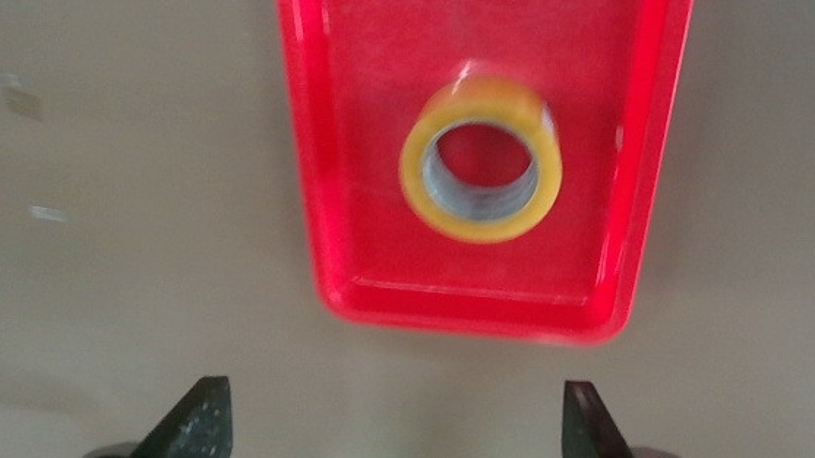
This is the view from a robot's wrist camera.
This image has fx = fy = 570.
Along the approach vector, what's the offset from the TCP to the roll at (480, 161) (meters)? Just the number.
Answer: 0.292
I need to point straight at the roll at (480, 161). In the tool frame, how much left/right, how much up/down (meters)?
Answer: right by 0.046, up by 0.047
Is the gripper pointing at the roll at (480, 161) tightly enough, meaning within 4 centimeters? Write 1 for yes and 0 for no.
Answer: 0
